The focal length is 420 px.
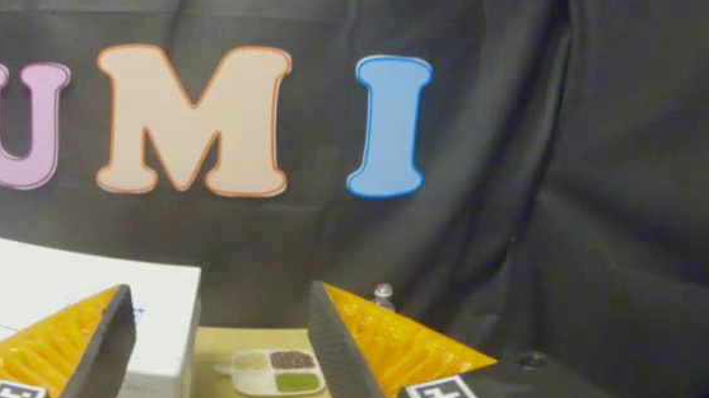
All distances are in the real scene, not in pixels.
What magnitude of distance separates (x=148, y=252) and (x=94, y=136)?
0.289 m

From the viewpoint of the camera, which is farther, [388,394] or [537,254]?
[537,254]

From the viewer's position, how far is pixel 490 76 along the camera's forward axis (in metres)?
0.826

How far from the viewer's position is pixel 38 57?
588 millimetres

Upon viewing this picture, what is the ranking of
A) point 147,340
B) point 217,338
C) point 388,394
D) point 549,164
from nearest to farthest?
point 388,394 < point 147,340 < point 217,338 < point 549,164

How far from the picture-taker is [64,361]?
8.5 centimetres

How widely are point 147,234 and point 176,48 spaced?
16.79 inches

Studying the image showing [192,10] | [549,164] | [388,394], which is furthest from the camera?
[549,164]

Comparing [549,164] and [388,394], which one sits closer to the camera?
[388,394]

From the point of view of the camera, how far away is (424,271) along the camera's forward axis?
0.916 m

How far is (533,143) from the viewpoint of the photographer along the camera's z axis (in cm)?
89.1

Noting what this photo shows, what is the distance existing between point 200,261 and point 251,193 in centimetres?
19.1

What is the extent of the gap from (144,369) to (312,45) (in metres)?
0.675

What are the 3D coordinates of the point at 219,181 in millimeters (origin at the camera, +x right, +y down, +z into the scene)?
(-255, -35, 746)

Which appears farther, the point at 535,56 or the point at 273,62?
the point at 535,56

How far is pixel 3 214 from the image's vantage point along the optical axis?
2.099 ft

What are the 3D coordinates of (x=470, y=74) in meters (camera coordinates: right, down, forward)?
(0.264, -0.283, 0.824)

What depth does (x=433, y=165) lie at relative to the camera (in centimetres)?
85.2

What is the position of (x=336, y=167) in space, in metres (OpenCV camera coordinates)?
(-0.034, -0.070, 0.797)

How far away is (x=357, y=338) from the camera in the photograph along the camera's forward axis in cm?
12.6

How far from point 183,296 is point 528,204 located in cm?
78.7

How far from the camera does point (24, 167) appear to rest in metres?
0.631

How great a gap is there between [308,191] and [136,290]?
0.409 meters
